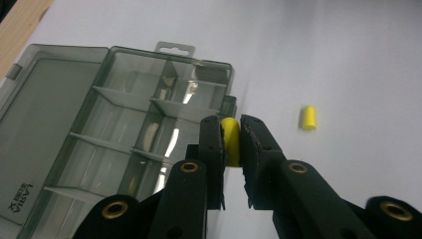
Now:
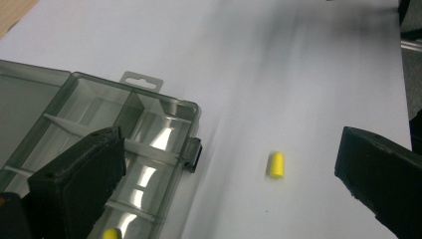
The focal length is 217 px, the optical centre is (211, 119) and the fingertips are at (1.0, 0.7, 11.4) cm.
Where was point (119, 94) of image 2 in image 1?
[153, 64]
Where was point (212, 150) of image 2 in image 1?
[246, 109]
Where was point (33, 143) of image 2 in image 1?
[87, 113]
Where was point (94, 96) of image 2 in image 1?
[129, 69]
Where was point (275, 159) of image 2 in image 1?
[307, 111]
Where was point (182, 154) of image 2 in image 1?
[222, 111]
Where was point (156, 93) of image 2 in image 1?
[191, 58]
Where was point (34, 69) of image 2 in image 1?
[73, 49]
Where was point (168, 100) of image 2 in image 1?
[202, 63]
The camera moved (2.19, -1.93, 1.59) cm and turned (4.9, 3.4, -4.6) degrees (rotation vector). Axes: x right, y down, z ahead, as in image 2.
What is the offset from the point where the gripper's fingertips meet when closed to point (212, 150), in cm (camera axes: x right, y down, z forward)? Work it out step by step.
Same point in image 1: (246, 109)
Lens distortion: small
Without the rotation = (246, 109) rotated by (-4.9, -3.4, 4.6) degrees = (233, 130)
Parallax in x = 233 - 212 = 21 px
Pixels from centre = 233 - 211 = 22 px
Depth = (focal length * move right - pixels from centre * move ahead) / parallax = (217 * 2.19 - 22 * 1.59) / 21 = (475.23 - 34.98) / 21 = 440.25 / 21 = 21.0 cm
Right of the camera = (x - centre x) * depth / focal length = (212 - 211) * 21.0 / 217 = 0.1 cm
Down from the camera = (y - centre y) * depth / focal length = (150 - 119) * 21.0 / 217 = 3.0 cm
From the fingertips = (right, down, depth) - fingertips = (0.1, 3.0, 21.0) - (1.0, 0.7, 11.4) = (-0.9, 2.3, 9.6) cm
Would closing now pinch that exact spot? no
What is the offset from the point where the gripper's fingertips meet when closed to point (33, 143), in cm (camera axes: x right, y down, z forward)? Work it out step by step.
Same point in image 1: (87, 113)
Lens distortion: small
Without the rotation = (87, 113) rotated by (-4.9, -3.4, 4.6) degrees = (70, 121)
Parallax in x = 70 - 33 = 37 px
Pixels from centre = 70 - 211 = -141 px
Depth = (focal length * move right - pixels from centre * move ahead) / parallax = (217 * 2.19 - (-141) * 1.59) / 37 = (475.23 - (-224.19)) / 37 = 699.42 / 37 = 18.9 cm
Right of the camera ≈ -15.7 cm
Down from the camera ≈ 2.1 cm
From the fingertips = (right, down, depth) - fingertips = (-15.7, 2.1, 18.9) - (1.0, 0.7, 11.4) = (-16.7, 1.4, 7.5) cm
Would closing now pinch that exact spot? no
